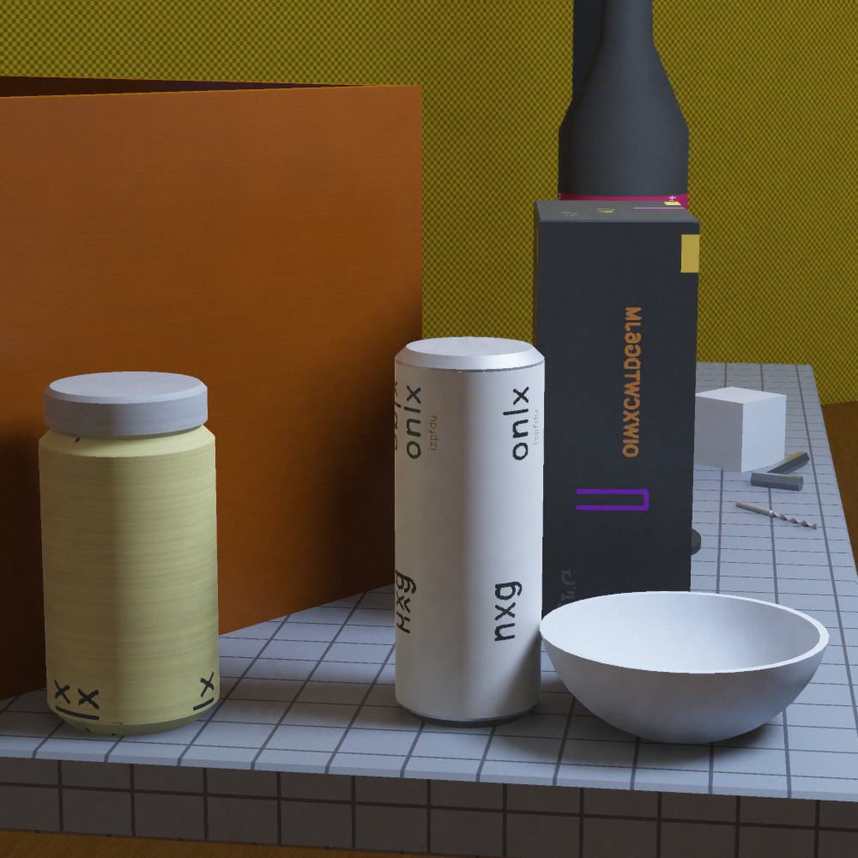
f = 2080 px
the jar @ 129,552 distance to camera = 71.5 centimetres.
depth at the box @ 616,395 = 82.7 centimetres.
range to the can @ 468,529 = 72.4 centimetres.
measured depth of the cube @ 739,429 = 116.5 centimetres.
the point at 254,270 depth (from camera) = 84.4 centimetres.
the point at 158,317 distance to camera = 80.7 centimetres.
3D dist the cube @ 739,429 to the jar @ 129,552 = 52.9 centimetres.
